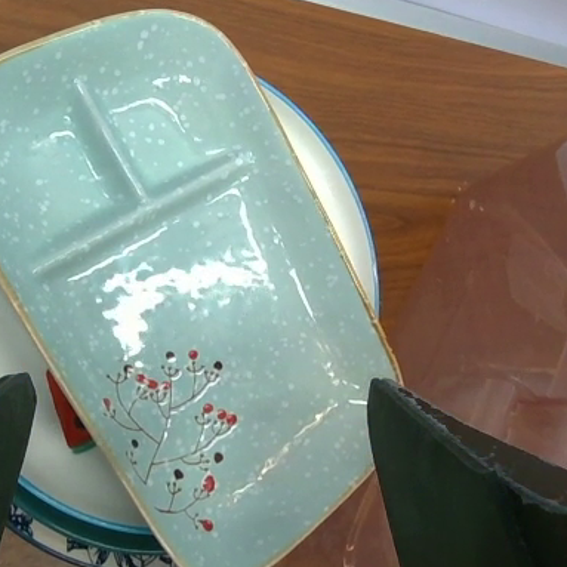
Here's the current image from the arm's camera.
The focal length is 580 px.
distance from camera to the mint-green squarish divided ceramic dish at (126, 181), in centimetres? Around 22.9 centimetres.
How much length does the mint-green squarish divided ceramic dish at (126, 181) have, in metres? I'd put the mint-green squarish divided ceramic dish at (126, 181) at 0.216 metres.
